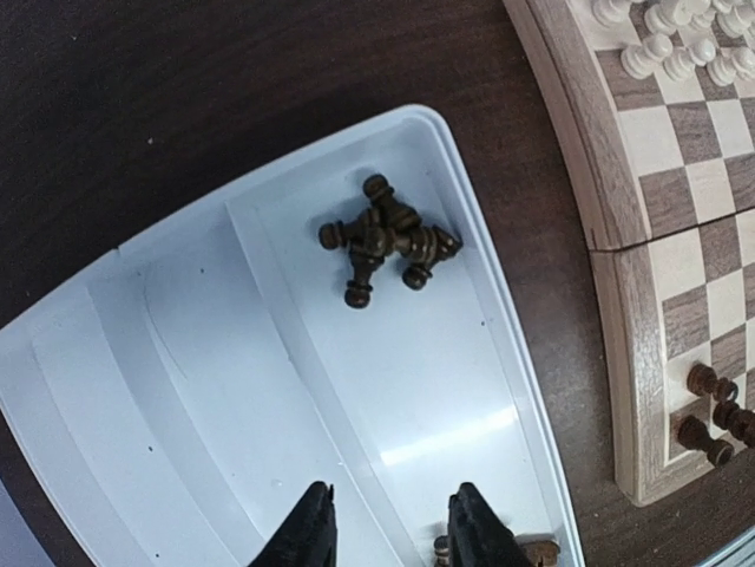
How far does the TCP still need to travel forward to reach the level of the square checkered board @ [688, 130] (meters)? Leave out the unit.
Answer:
0.099
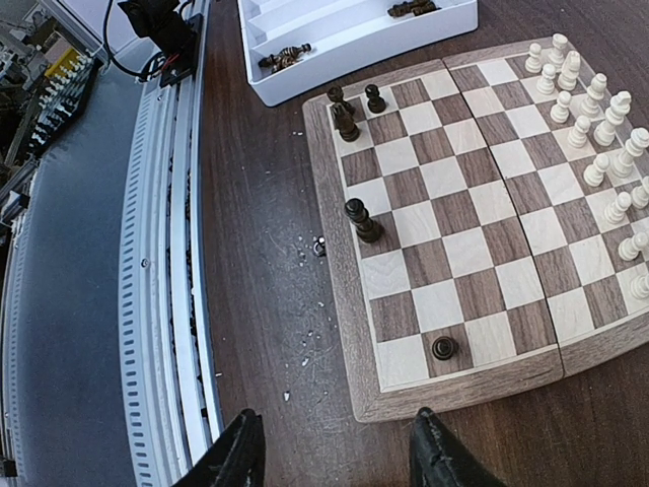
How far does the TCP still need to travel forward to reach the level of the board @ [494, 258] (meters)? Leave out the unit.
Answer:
0.130
